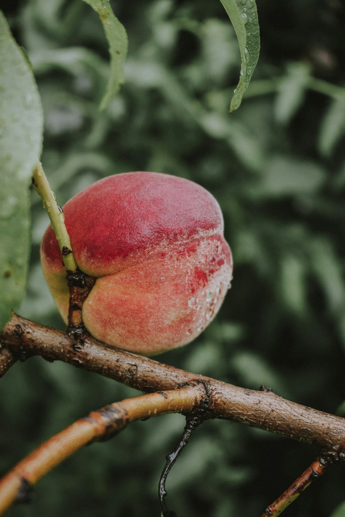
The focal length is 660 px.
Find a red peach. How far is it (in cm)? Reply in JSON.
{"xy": [143, 260], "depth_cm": 22.8}
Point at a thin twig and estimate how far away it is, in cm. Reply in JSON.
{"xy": [55, 216], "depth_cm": 20.3}
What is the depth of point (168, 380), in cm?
21.5
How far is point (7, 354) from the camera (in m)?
0.213
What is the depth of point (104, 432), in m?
0.170
